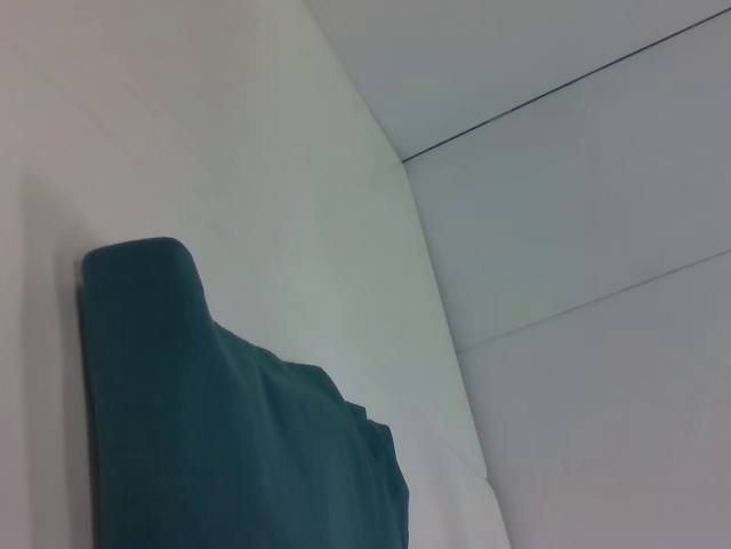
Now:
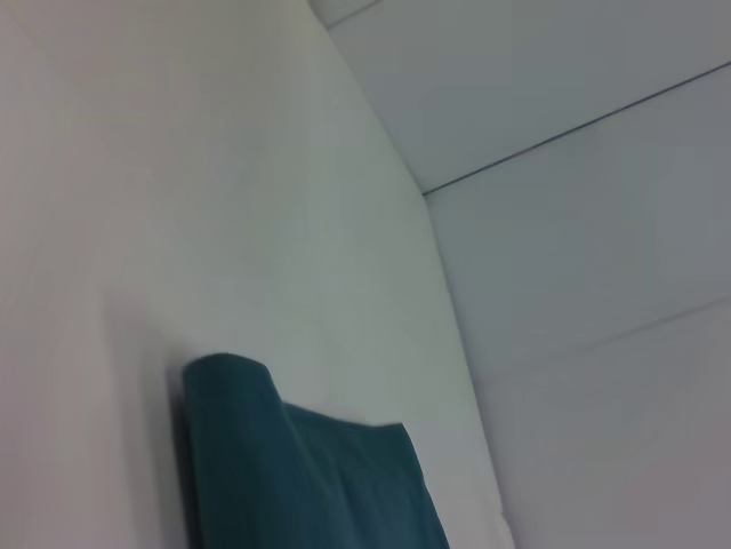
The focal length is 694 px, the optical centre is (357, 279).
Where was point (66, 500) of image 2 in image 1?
[20, 488]
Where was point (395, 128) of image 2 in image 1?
[373, 93]
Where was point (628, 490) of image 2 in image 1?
[609, 450]
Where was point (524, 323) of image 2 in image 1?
[506, 288]
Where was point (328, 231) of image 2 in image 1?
[302, 202]
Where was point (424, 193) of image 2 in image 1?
[403, 160]
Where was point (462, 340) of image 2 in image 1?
[444, 306]
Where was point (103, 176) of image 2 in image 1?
[53, 153]
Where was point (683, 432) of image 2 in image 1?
[663, 392]
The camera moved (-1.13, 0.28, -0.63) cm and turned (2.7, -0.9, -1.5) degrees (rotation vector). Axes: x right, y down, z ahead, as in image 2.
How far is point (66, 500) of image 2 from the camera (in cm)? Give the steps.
In image 1: (20, 488)
Lens distortion: small
Without the rotation = (20, 488) rotated by (-2.7, 0.9, 1.5) degrees = (23, 514)
Parallax in x = 23 - 66 = -43 px
Pixels from centre = 23 - 357 = -334 px
Depth = (focal length * move right - pixels from centre * move ahead) / parallax = (694 * (-1.13) - (-334) * (-0.63)) / (-43) = (-784.22 - 210.42) / (-43) = -994.64 / (-43) = 23.1 cm
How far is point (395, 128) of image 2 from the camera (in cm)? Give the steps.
In image 1: (373, 93)
Lens distortion: small
Without the rotation = (373, 93) rotated by (-2.7, 0.9, 1.5) degrees = (388, 128)
Parallax in x = 388 - 395 = -7 px, too small to triangulate
Depth ≈ 108.7 cm
